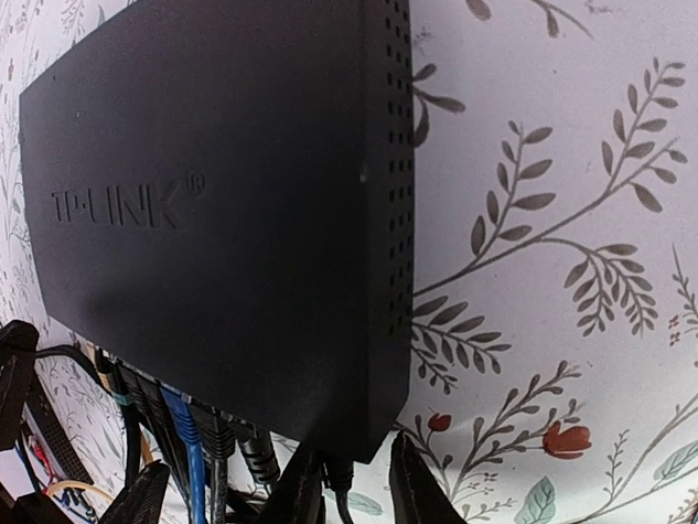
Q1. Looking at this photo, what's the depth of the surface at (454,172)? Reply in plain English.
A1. The camera is separated from the surface at (454,172) by 7.0 cm.

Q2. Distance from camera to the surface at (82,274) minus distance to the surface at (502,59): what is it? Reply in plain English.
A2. Subtracting the depth of the surface at (502,59) from that of the surface at (82,274) gives 4.1 cm.

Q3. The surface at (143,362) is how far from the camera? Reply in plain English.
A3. The camera is separated from the surface at (143,362) by 9.4 cm.

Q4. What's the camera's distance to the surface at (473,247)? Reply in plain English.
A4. In camera coordinates, the surface at (473,247) has a depth of 7.2 cm.

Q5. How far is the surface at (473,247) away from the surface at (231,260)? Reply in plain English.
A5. The surface at (473,247) and the surface at (231,260) are 4.7 cm apart.

